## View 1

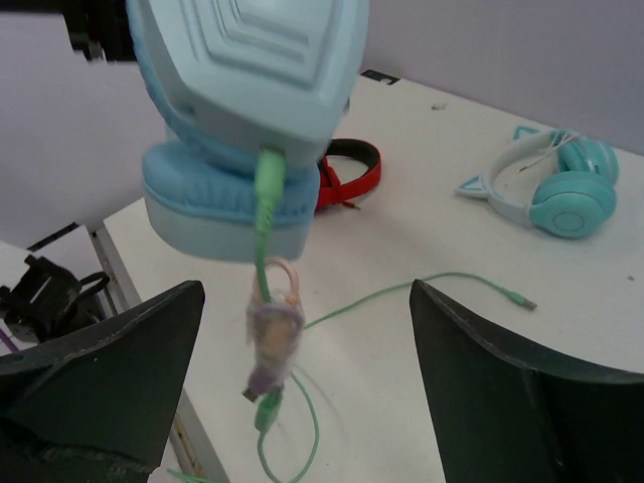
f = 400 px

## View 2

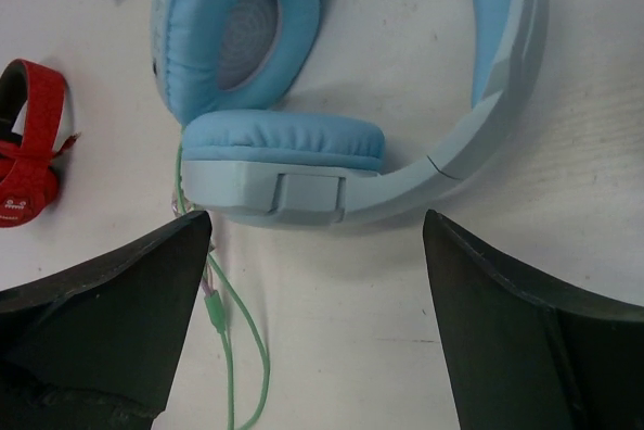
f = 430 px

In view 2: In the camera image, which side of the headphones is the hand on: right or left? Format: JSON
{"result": "right"}

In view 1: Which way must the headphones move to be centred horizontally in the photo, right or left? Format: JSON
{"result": "left"}

